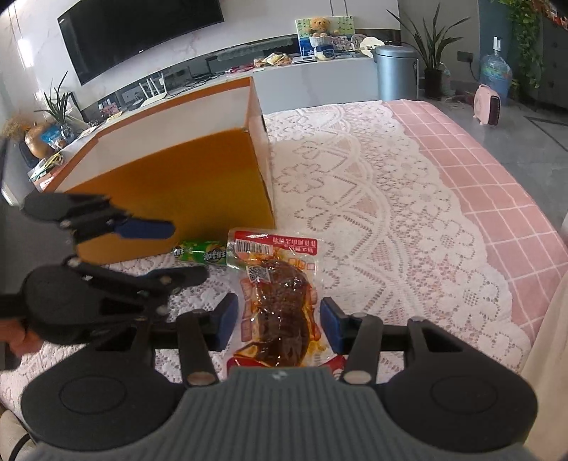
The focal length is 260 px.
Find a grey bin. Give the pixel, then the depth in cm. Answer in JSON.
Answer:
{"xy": [396, 71], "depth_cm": 116.7}

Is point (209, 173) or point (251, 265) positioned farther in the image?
point (209, 173)

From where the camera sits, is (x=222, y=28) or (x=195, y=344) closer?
(x=195, y=344)

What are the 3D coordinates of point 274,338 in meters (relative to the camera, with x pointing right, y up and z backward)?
(-0.003, -0.048, -0.123)

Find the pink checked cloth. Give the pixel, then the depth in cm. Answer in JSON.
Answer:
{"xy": [497, 184], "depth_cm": 25.9}

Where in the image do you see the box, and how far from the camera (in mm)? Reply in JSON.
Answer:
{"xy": [185, 184], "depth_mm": 217}

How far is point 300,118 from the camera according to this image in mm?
463

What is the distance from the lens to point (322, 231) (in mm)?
261

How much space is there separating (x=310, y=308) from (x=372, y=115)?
1.382 ft

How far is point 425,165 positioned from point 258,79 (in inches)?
56.52

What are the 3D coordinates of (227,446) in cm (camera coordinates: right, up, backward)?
(-1.0, -3.7, -3.7)

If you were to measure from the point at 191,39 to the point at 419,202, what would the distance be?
1.849 metres

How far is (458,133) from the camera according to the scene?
1.174 feet

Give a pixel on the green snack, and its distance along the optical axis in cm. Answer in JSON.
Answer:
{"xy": [202, 253], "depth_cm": 24.3}

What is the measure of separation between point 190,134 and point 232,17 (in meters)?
1.547

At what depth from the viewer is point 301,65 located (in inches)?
52.71

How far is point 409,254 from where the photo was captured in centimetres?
22.2

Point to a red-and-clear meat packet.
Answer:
[280, 284]

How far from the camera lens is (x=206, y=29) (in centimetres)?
129.8

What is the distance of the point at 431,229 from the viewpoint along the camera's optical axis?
0.771ft

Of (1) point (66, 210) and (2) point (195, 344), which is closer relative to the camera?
(2) point (195, 344)

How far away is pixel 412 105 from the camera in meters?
0.450
